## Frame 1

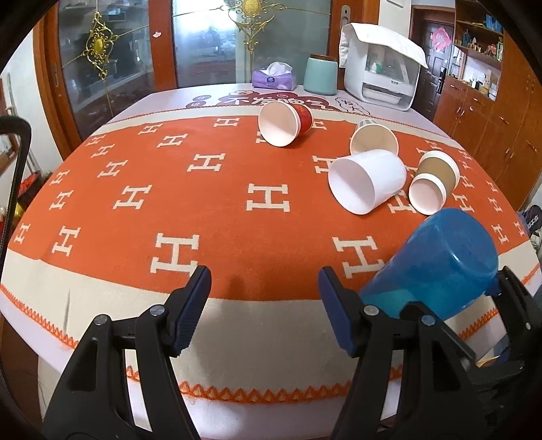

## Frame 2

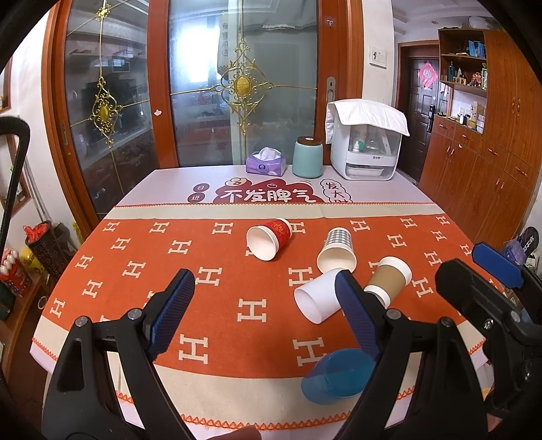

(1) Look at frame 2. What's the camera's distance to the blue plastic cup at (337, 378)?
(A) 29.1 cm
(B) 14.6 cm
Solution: B
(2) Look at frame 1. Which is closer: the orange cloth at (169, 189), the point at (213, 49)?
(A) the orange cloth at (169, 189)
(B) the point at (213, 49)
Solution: A
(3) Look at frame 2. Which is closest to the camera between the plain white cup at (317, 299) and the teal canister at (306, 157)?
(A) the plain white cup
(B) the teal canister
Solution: A
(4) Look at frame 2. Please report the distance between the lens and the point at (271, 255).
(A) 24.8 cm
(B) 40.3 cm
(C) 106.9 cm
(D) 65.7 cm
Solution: B
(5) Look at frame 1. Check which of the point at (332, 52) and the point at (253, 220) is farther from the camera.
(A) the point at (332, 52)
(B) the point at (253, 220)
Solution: A
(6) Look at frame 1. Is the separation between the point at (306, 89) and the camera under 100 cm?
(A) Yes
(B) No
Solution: A
